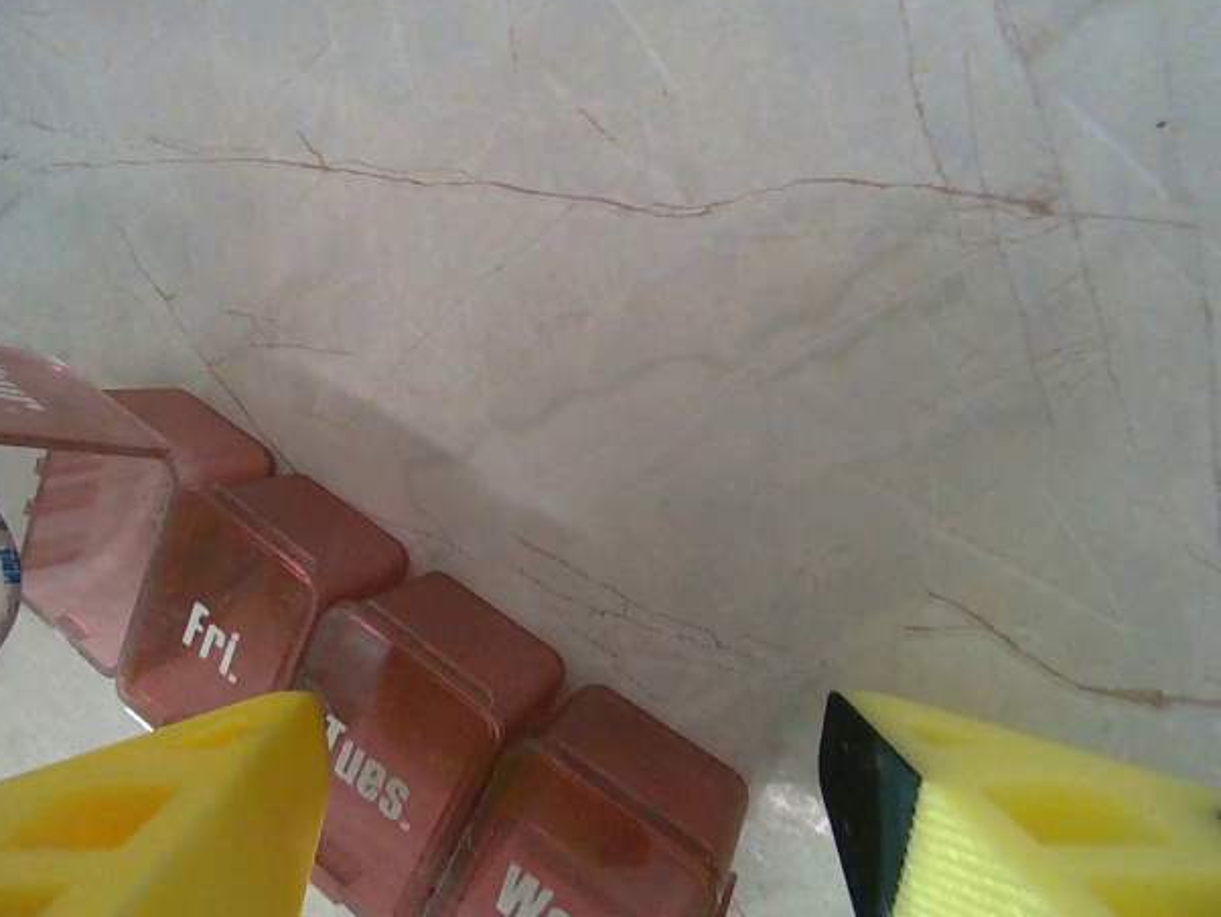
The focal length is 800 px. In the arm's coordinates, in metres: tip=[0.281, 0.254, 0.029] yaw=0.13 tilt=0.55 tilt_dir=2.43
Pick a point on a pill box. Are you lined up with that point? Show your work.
Pill box: at (400, 704)
Going straight down, the gripper lands at: (575, 733)
Error right in the image ≈ -0.021 m
Error up in the image ≈ 0.003 m
Image right, in the arm's axes = (cos(yaw), sin(yaw)) = (cos(0.13), sin(0.13)) = (0.992, 0.130)
Image up, in the arm's axes = (-sin(yaw), cos(yaw)) = (-0.130, 0.992)
Move = error right × image right + error up × image up = -0.021 × (0.992, 0.130) + 0.003 × (-0.130, 0.992) = (-0.021, 0.000) m
Goal = tip + move = (0.281, 0.254) + (-0.021, 0.000) = (0.260, 0.254) m
Distance to move = √((-0.021)² + 0.000²) = 0.021 m
Lined up (within 0.02 m)? 0.021 ≥ 0.02, so no
